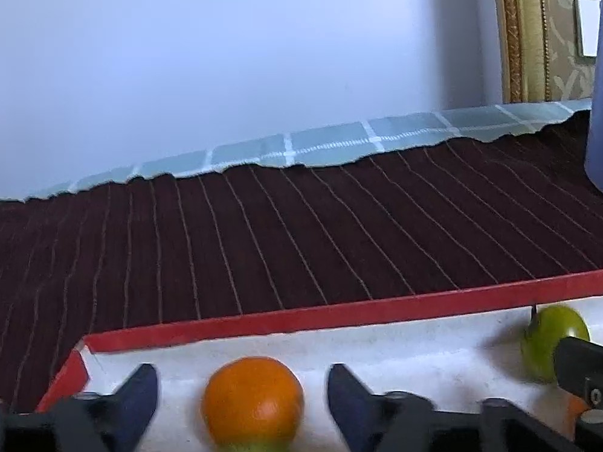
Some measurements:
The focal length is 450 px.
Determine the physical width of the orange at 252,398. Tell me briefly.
0.041 m, roughly.
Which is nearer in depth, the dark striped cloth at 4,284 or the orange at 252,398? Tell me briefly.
The orange.
